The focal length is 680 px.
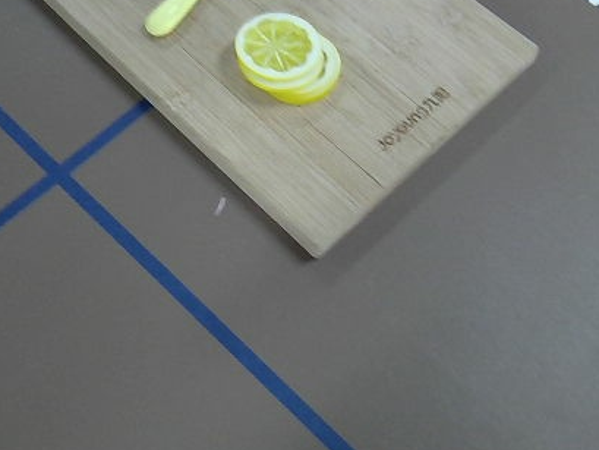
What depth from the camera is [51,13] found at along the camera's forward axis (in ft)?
1.670

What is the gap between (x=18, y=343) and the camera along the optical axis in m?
0.399

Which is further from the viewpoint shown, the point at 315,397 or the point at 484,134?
the point at 484,134

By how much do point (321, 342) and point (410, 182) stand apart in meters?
0.130

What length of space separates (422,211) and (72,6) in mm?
293

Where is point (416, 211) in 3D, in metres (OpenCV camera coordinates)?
(0.078, -0.009, 0.457)

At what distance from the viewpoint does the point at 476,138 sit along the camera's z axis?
0.485m

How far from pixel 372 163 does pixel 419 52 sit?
103 mm

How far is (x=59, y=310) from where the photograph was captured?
410mm

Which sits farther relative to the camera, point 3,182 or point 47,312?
point 3,182

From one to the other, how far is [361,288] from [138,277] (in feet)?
0.462

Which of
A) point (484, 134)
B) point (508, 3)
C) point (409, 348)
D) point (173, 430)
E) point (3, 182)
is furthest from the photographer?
point (508, 3)

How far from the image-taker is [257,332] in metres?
0.413

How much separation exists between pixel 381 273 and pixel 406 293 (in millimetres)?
20

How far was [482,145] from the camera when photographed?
1.587ft

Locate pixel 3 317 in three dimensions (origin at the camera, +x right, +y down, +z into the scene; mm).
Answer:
(-180, 56, 406)

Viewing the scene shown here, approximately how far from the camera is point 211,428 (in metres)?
0.387

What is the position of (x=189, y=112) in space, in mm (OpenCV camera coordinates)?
(-75, -77, 461)

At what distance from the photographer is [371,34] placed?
50.2 cm

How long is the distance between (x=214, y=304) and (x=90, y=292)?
0.078 metres

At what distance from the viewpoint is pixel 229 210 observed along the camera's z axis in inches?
17.63

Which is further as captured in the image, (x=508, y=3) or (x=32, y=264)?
(x=508, y=3)

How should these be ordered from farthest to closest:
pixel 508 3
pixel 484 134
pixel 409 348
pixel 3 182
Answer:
pixel 508 3 → pixel 484 134 → pixel 3 182 → pixel 409 348
